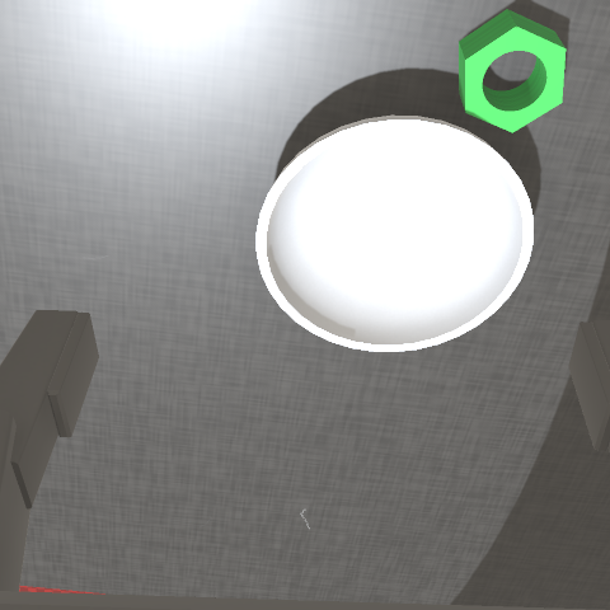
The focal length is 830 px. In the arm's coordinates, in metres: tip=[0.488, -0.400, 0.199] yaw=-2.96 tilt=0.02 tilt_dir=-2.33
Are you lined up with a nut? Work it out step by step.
Nut: at (528, 93)
Going straight down, the gripper lands at: (328, 50)
Gap right in the picture ≈ 0.055 m
Gap up in the picture ≈ -0.009 m
Picture right, in the arm's axes = (cos(yaw), sin(yaw)) = (cos(-2.96), sin(-2.96)) = (-0.984, -0.181)
Picture up, in the arm's axes = (-sin(yaw), cos(yaw)) = (0.181, -0.984)
Move = gap right · picture right + gap up · picture up = 0.055 · (-0.984, -0.181) + (-0.009) · (0.181, -0.984) = (-0.056, -0.001) m
Target = tip + move = (0.488, -0.400) + (-0.056, -0.001) = (0.432, -0.401) m
Distance to move = √((-0.056)² + (-0.001)²) = 0.056 m
Lined up (within 0.02 m)? 0.056 ≥ 0.02, so no
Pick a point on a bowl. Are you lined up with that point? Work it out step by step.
Bowl: at (394, 234)
Going straight down, the gripper lands at: (328, 50)
Gap right in the picture ≈ 0.022 m
Gap up in the picture ≈ -0.057 m
Picture right, in the arm's axes = (cos(yaw), sin(yaw)) = (cos(-2.96), sin(-2.96)) = (-0.984, -0.181)
Picture up, in the arm's axes = (-sin(yaw), cos(yaw)) = (0.181, -0.984)
Move = gap right · picture right + gap up · picture up = 0.022 · (-0.984, -0.181) + (-0.057) · (0.181, -0.984) = (-0.032, 0.052) m
Target = tip + move = (0.488, -0.400) + (-0.032, 0.052) = (0.456, -0.348) m
Distance to move = √((-0.032)² + 0.052²) = 0.061 m
Lined up (within 0.02 m)? 0.061 ≥ 0.02, so no
